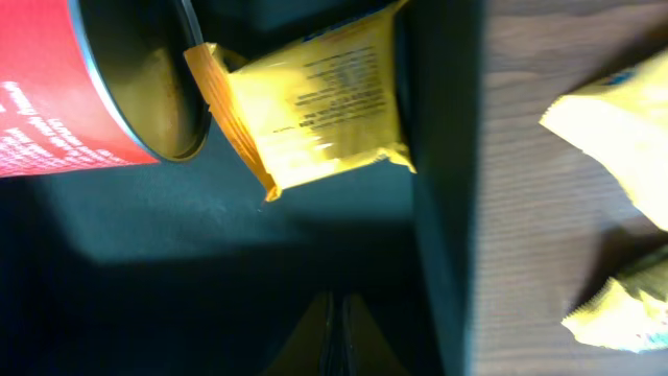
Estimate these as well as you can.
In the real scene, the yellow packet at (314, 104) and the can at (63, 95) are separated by 68 millimeters, point to point.
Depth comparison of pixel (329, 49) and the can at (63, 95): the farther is pixel (329, 49).
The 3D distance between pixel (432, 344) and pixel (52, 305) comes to 194 millimeters.
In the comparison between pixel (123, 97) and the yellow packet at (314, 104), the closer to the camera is pixel (123, 97).
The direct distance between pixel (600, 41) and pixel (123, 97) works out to 169 millimeters.
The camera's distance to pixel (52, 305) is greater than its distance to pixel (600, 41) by 44 millimeters.
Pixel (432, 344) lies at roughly 149 millimeters from the camera.
